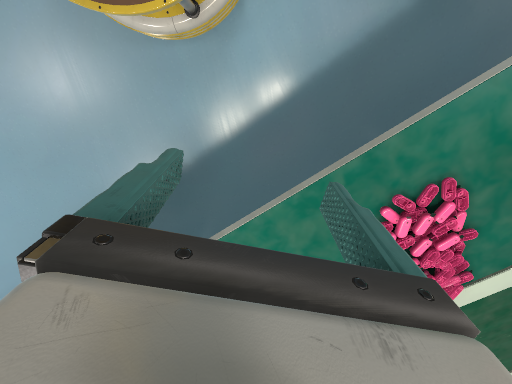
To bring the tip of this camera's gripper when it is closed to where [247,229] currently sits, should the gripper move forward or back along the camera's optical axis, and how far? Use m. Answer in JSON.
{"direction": "forward", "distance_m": 0.253}

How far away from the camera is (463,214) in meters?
0.414

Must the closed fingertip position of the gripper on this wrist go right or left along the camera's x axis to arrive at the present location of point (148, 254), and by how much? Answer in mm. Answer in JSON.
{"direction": "left", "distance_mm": 27}

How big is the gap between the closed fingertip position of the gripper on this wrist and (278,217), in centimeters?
25.2

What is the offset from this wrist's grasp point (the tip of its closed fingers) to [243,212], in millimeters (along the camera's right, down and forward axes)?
(-63, 113, 1099)

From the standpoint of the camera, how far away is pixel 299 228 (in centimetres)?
43.8

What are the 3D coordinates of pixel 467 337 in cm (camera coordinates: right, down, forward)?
(5.3, 3.6, 6.3)

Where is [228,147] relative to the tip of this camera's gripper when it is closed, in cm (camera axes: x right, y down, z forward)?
(-12.4, -19.4, 95.5)

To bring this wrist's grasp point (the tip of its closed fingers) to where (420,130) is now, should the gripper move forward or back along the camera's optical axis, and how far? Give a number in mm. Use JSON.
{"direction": "forward", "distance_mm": 182}

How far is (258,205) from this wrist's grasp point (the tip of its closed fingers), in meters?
1.085

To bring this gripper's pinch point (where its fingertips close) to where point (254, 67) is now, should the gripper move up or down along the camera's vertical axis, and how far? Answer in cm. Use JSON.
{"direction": "up", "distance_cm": 48.9}

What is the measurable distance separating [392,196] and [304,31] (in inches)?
32.30

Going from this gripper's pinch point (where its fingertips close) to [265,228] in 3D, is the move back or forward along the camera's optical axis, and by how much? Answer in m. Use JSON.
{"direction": "forward", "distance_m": 0.252}

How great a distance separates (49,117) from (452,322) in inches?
56.23

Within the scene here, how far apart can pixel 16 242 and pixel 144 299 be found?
183.6 cm

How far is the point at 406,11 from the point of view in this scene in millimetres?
928

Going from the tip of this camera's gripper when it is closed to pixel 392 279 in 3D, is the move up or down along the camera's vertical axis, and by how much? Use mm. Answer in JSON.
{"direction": "down", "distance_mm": 35}

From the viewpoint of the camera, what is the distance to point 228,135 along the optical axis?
1.118 meters

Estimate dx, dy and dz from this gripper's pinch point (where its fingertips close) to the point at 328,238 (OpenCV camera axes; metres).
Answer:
(0.130, 0.091, 0.262)

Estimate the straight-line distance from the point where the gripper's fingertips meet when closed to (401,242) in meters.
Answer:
0.354
